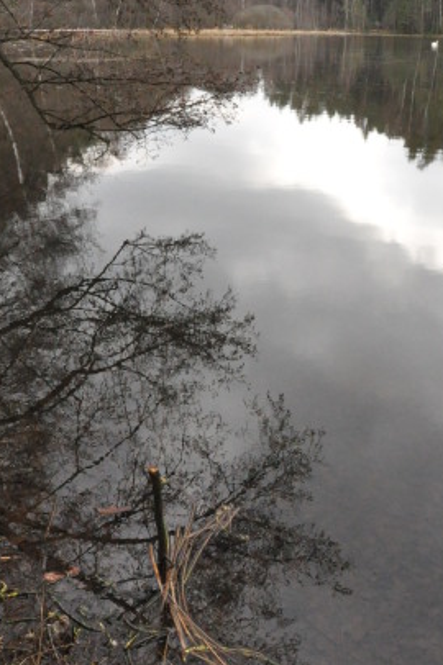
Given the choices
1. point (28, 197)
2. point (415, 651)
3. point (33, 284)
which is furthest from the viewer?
point (28, 197)

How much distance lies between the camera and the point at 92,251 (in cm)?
972

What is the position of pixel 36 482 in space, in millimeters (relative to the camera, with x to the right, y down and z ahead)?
(-1289, 1038, 4866)

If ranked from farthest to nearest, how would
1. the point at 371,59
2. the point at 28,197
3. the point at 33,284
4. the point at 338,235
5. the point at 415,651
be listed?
the point at 371,59 > the point at 28,197 > the point at 338,235 > the point at 33,284 > the point at 415,651

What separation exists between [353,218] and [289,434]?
6.46 m

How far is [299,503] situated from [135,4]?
4.85 m

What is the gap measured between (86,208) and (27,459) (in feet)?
24.8

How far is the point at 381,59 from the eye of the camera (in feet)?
141

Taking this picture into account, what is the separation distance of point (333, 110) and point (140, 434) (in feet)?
63.8

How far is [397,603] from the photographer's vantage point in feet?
12.4

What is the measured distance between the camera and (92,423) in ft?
18.3

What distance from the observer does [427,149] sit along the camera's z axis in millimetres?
15798

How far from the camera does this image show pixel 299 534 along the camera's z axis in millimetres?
4336

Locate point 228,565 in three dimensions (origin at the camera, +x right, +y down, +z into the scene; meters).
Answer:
(0.07, 1.41, 4.12)

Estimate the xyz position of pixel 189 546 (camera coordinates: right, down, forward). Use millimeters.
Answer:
(-177, 1307, 4187)

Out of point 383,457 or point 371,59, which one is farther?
point 371,59

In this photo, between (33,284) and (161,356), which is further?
(33,284)

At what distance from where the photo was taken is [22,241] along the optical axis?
10121mm

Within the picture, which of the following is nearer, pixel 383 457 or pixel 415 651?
pixel 415 651

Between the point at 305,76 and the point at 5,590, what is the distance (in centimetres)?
3389

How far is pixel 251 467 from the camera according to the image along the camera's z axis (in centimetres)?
502

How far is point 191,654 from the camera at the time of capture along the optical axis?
350 cm

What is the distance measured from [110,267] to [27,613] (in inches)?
232
